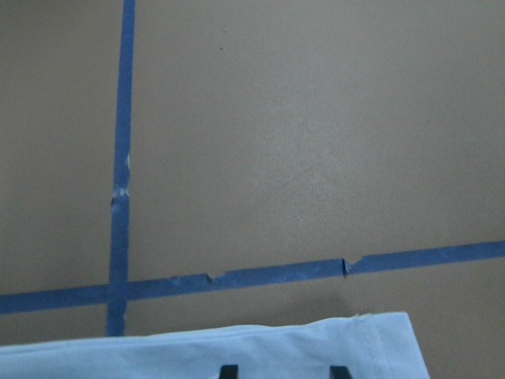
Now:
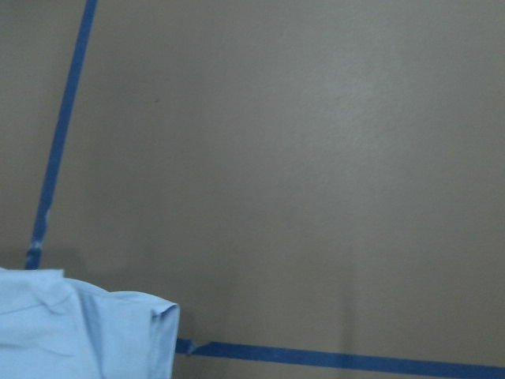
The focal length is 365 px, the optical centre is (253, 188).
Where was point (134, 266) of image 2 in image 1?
[247, 194]
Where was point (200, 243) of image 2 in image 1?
[313, 160]
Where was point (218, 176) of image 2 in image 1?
[307, 100]
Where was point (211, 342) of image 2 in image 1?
[364, 256]
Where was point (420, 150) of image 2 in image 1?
[483, 57]
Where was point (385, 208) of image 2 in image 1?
[479, 104]
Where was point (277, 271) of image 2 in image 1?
[404, 173]
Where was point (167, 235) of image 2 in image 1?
[274, 159]
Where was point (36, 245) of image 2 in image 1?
[121, 192]
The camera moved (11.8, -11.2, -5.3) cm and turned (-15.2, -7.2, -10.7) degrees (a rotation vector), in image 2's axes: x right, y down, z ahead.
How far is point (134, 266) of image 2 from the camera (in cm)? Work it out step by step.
Match in image 1: (247, 194)
Lens distortion: small
Without the rotation = (247, 194) rotated by (15.2, 7.2, 10.7) degrees = (302, 99)
Parallax in x = 302 − 134 = 168 px
Pixels from centre = 302 − 253 = 49 px
Depth = (focal length × move right − pixels from centre × move ahead) ÷ parallax = (365 × 11.8 − 49 × (-5.3)) ÷ 168 = (4307 − (-259.7)) ÷ 168 = 4566.7 ÷ 168 = 27.2 cm
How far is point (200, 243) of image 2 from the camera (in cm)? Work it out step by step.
Match in image 1: (313, 160)
Lens distortion: small
Without the rotation = (313, 160) rotated by (15.2, 7.2, 10.7) degrees = (380, 74)
Parallax in x = 380 − 200 = 180 px
Pixels from centre = 380 − 253 = 127 px
Depth = (focal length × move right − pixels from centre × move ahead) ÷ parallax = (365 × 11.8 − 127 × (-5.3)) ÷ 180 = (4307 − (-673.1)) ÷ 180 = 4980.1 ÷ 180 = 27.7 cm
